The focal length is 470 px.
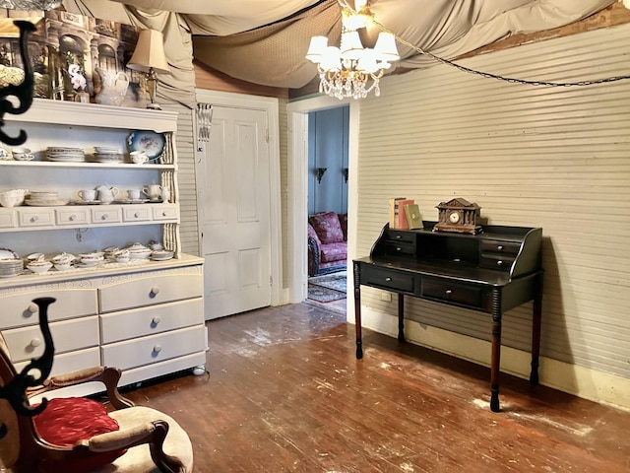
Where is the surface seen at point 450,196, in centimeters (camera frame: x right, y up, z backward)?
(101, 30, -352)

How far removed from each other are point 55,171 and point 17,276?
2.50ft

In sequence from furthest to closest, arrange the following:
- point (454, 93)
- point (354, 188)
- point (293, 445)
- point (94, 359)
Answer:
point (354, 188)
point (454, 93)
point (94, 359)
point (293, 445)

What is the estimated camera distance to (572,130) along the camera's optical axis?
9.38 ft

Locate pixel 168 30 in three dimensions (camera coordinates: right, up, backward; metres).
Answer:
(-1.11, 1.56, -3.58)

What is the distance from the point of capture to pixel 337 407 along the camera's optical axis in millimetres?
2832

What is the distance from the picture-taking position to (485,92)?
128 inches

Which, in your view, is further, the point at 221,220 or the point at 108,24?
the point at 221,220

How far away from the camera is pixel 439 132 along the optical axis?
11.6 feet

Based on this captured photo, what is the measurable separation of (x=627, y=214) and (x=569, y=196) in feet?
1.08

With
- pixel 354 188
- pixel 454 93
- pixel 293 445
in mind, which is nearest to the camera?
pixel 293 445

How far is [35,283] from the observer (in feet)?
8.75

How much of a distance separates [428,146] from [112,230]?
7.91 ft

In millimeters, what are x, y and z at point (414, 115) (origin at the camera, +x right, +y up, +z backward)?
(784, 946, -3709)

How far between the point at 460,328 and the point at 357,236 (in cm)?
122

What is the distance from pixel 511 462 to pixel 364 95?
2211 millimetres

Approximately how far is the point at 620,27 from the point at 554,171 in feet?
2.79

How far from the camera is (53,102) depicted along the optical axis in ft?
9.06

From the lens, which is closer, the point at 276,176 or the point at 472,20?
the point at 472,20

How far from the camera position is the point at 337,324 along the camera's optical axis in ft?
14.4

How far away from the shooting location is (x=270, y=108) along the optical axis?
4750 mm

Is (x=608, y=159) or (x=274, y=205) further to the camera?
(x=274, y=205)

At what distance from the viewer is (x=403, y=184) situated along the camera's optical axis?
385cm
